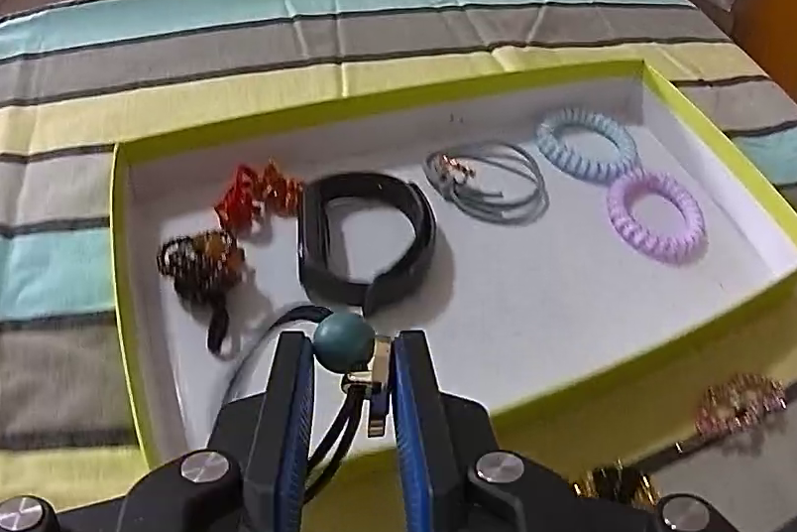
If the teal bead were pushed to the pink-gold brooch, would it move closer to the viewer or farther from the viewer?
Farther
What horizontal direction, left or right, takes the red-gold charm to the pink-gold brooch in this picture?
Right
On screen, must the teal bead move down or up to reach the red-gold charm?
Up
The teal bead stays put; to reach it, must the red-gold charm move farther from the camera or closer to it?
Closer
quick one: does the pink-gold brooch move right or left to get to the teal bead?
Left
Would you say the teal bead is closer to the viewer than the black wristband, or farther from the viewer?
Closer
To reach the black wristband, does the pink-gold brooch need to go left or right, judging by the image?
Left
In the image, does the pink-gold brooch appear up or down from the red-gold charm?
Down
